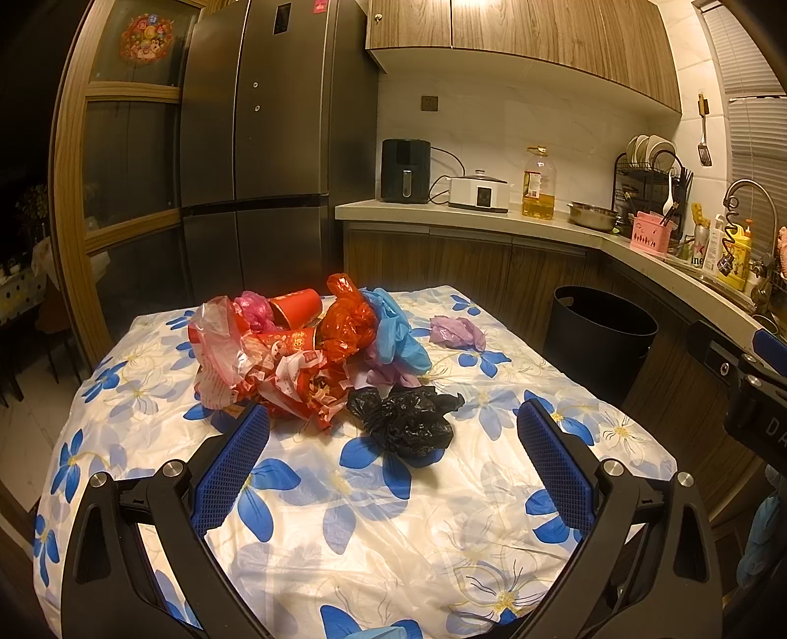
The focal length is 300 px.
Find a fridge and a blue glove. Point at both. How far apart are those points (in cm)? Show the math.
Fridge: at (280, 109), depth ≈ 79.7 cm
Blue glove: at (394, 340), depth ≈ 33.7 cm
Difference across the image ≈ 83.3 cm
Depth difference = 79.7 - 33.7 = 46.0 cm
Distance = √(difference across the image² + depth difference²) = √(83.3² + 46.0²) = 95.2 cm
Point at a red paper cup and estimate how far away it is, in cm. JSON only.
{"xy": [299, 309], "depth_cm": 46.7}
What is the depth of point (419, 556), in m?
0.18
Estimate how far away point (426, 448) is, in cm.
24.3
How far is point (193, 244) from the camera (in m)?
1.10
